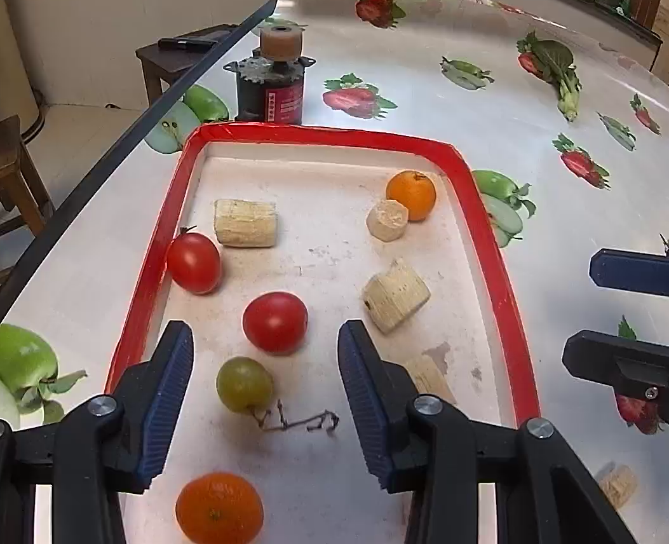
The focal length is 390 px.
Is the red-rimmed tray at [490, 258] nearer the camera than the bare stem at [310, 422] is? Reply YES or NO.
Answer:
NO.
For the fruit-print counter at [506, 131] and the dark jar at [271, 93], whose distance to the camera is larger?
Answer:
The fruit-print counter.
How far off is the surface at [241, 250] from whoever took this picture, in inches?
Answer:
9.5 in.
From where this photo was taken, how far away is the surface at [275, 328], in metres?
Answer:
0.188 m.
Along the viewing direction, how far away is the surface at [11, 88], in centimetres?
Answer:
117.7 cm.
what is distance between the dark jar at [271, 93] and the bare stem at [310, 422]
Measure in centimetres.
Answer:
24.0 cm.
